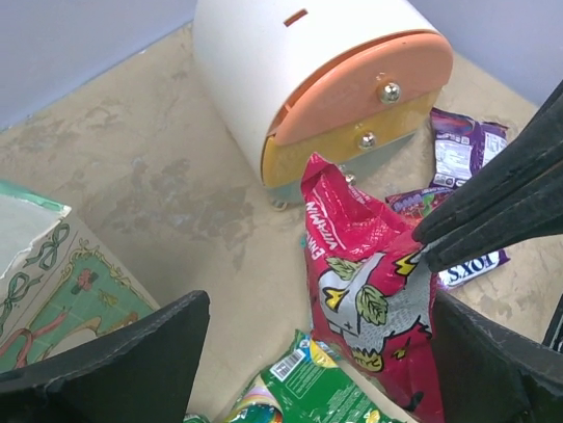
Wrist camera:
Would a 9 cm advance of the TCP along its approach vector fall short of the green packet @ <303, 421>? True or false? False
Current distance from fingertips to the red packet @ <372, 289>? 4.6 cm
Give me the side offset to the green packet @ <303, 421>, measured from the fingertips. Left by 2.5 cm
